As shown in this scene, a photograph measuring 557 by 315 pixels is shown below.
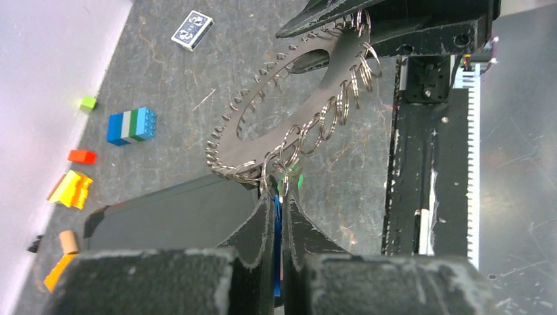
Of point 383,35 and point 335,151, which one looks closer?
point 383,35

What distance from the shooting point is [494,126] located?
17.88 inches

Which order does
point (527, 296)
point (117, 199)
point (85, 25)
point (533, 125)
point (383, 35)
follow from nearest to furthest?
point (383, 35) < point (527, 296) < point (533, 125) < point (117, 199) < point (85, 25)

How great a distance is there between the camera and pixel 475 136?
0.457 metres

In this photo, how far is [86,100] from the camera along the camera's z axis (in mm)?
681

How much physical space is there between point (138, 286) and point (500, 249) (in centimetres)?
50.9

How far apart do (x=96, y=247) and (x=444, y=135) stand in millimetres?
599

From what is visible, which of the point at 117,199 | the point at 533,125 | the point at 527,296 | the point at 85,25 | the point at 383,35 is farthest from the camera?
the point at 85,25

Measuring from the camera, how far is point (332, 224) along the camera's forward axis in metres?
0.475

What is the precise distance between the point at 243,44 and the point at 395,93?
1.140 feet

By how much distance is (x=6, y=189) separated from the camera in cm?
57.7

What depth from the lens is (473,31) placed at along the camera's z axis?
16.6 cm

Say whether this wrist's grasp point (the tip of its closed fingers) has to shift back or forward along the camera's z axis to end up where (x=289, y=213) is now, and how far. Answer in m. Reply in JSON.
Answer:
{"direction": "back", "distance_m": 0.043}

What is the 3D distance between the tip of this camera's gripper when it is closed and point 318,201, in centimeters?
35.3

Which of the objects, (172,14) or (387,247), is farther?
(172,14)

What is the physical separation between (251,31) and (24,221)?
650mm

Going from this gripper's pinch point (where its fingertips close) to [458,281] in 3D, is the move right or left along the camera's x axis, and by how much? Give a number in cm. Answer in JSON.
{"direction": "right", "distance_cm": 2.1}

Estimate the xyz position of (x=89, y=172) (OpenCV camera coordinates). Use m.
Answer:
(-0.442, 0.033, 0.642)

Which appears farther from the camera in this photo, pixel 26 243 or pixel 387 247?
pixel 26 243

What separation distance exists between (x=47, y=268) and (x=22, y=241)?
0.090 m

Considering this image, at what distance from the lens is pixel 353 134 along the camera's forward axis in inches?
20.15

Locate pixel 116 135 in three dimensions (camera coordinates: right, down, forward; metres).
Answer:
(-0.360, -0.050, 0.612)

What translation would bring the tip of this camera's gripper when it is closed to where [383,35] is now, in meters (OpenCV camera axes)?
(0.069, -0.101, 0.039)

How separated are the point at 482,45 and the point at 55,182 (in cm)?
82.4

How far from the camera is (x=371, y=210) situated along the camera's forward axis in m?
0.465

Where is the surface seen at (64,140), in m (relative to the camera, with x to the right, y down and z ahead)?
(-0.521, -0.042, 0.669)

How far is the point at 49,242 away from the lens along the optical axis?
0.612 m
